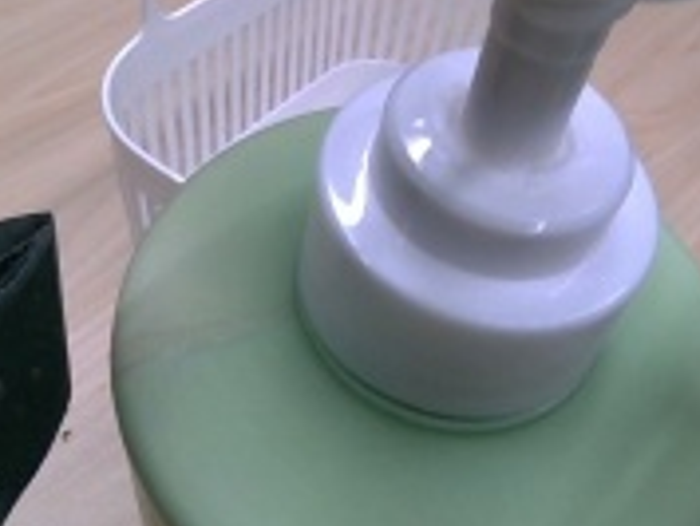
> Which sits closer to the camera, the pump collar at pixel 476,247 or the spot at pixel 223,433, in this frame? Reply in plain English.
The pump collar at pixel 476,247, it seems.
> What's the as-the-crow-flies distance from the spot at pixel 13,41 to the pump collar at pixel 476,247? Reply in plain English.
About 377 millimeters apart.
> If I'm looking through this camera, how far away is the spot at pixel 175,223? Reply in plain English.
The depth is 109 millimeters.
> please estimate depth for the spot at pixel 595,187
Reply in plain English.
68 millimeters from the camera.
